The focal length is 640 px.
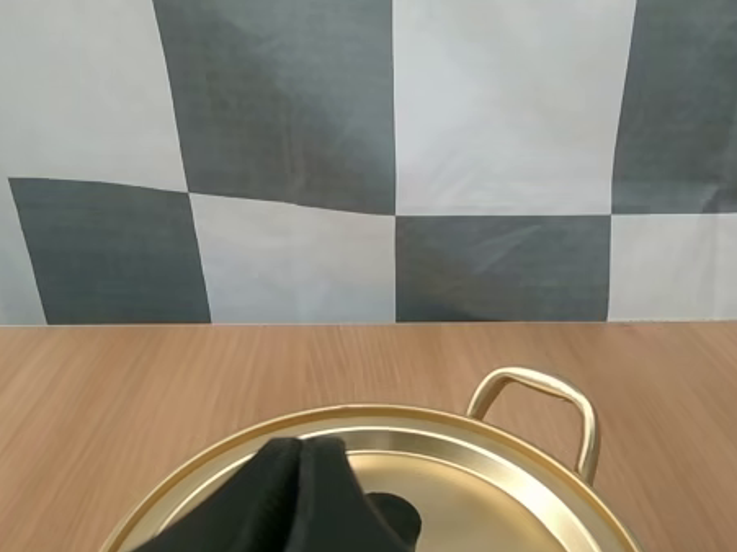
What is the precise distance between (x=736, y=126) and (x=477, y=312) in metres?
0.22

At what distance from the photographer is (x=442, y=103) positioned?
43.4 cm

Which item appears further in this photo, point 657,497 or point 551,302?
point 551,302

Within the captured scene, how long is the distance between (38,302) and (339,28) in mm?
357

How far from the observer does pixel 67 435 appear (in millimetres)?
359

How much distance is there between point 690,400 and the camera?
37.9 centimetres

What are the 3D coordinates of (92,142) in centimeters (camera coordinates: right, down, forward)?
(-20.5, -9.9, 47.6)

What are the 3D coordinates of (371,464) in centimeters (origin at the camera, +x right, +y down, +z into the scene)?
(0.1, 7.3, 24.4)

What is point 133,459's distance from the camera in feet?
1.11

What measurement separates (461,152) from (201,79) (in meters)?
0.18

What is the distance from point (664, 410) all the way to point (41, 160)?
475 millimetres

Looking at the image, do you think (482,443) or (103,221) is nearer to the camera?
(482,443)

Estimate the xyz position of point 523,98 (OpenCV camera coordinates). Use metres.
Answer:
(0.105, -0.120, 0.433)

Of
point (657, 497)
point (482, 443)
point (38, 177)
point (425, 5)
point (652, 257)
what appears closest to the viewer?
point (482, 443)

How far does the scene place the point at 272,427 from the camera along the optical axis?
0.25 m

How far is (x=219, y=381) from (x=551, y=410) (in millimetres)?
206

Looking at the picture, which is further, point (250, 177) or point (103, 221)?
point (103, 221)

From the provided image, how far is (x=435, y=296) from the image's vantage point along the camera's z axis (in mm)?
469

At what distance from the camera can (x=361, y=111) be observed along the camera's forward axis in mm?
437

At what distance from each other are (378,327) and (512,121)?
17.2 centimetres

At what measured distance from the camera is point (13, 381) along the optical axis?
1.331 ft

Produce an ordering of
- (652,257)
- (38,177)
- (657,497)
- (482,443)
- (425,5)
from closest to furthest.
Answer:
(482,443), (657,497), (425,5), (652,257), (38,177)

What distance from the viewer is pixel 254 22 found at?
1.389 feet
